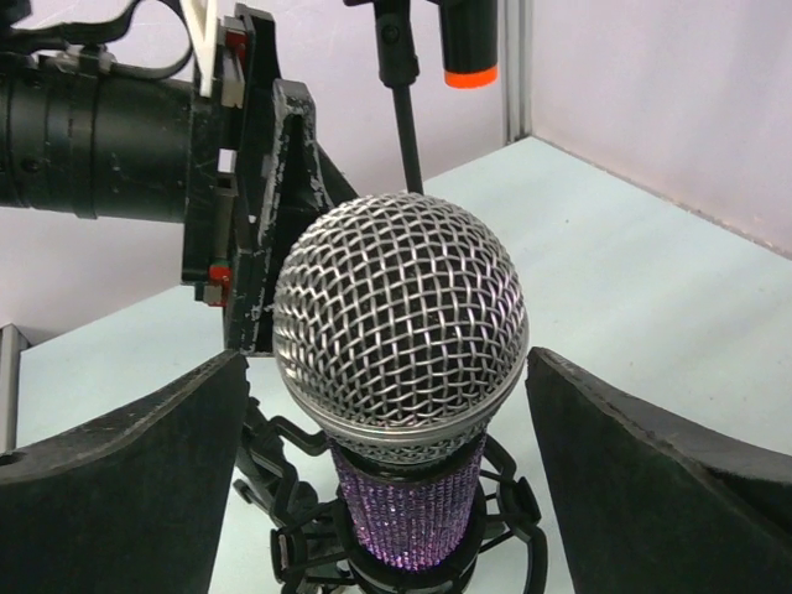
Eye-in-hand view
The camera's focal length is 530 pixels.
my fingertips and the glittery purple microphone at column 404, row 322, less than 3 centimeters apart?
No
